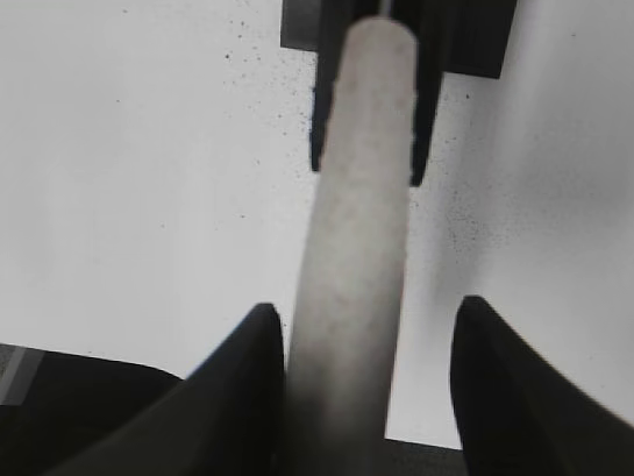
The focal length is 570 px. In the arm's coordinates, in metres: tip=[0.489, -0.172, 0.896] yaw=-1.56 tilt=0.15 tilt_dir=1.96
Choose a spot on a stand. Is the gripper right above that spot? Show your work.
Stand: pixel (465, 18)
Where the gripper would land: (369, 347)
Offset right in the image: about 0.019 m
Offset up in the image: about 0.052 m
Image right, in the arm's axes = (cos(yaw), sin(yaw)) = (cos(-1.56), sin(-1.56)) = (0.011, -1.000)
Image up, in the arm's axes = (-sin(yaw), cos(yaw)) = (1.000, 0.011)
Move = offset right * image right + offset up * image up = 0.019 * (0.011, -1.000) + 0.052 * (1.000, 0.011) = (0.052, -0.018) m
Goal = tip + move = (0.489, -0.172) + (0.052, -0.018) = (0.541, -0.190) m
Distance to move = sqrt(0.052^2 + (-0.018)^2) = 0.055 m
Lined up (within 0.02 m)? 0.055 >= 0.02, so no
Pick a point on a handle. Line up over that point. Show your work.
Handle: pixel (355, 238)
Where the gripper would land: (369, 347)
Offset right in the image: about 0.001 m
Offset up in the image: about 0.043 m
Image right, in the arm's axes = (cos(yaw), sin(yaw)) = (cos(-1.56), sin(-1.56)) = (0.011, -1.000)
Image up, in the arm's axes = (-sin(yaw), cos(yaw)) = (1.000, 0.011)
Move = offset right * image right + offset up * image up = 0.001 * (0.011, -1.000) + 0.043 * (1.000, 0.011) = (0.043, -0.001) m
Goal = tip + move = (0.489, -0.172) + (0.043, -0.001) = (0.532, -0.173) m
Distance to move = sqrt(0.043^2 + (-0.001)^2) = 0.043 m
Lined up before moving (within 0.02 m)? 0.043 >= 0.02, so no
